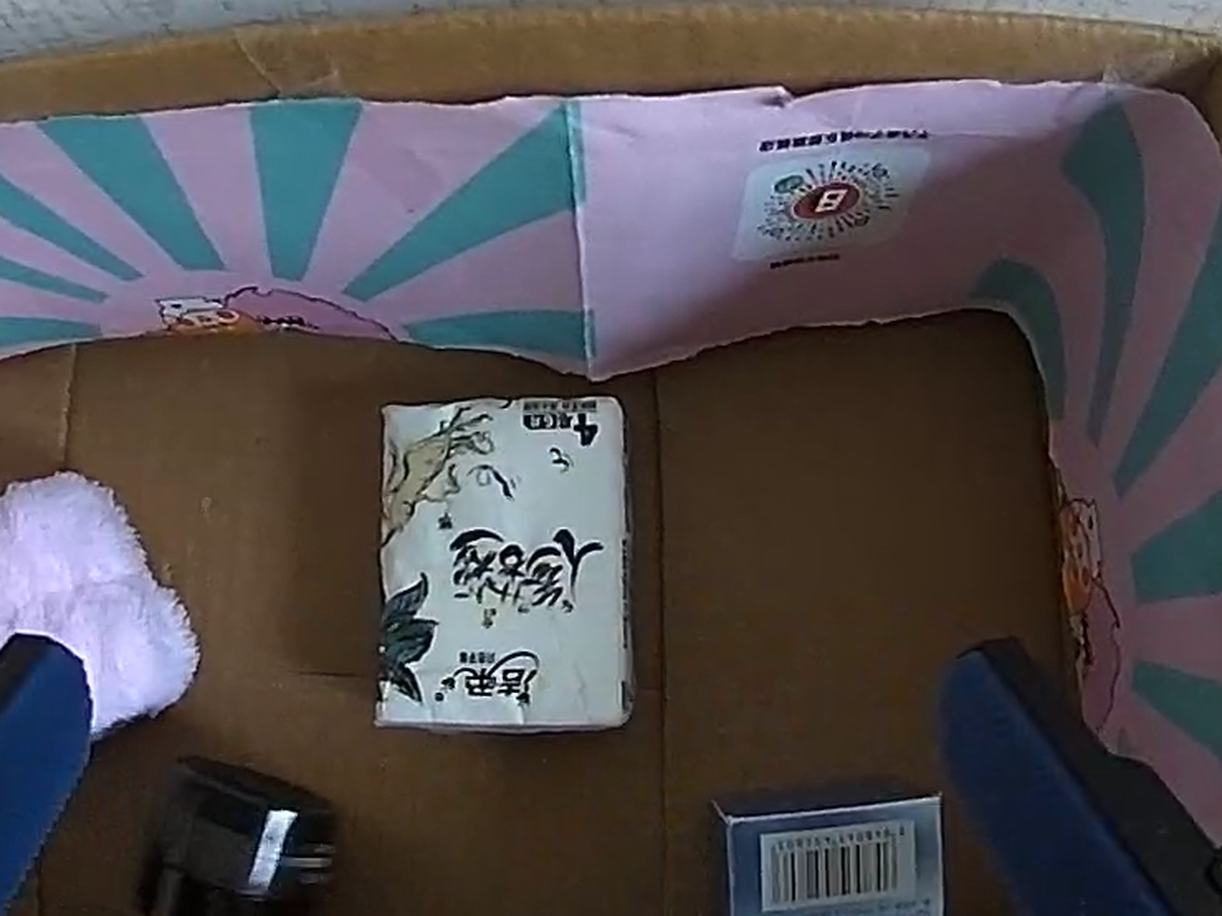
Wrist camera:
If this image were displayed normally, would the glossy black jar show up on the left or right half?
Left.
If this shot were printed on clear film and looked at from the front, would the shiny plastic-wrapped tissue pack appear on the right or left of the glossy black jar?
Right.
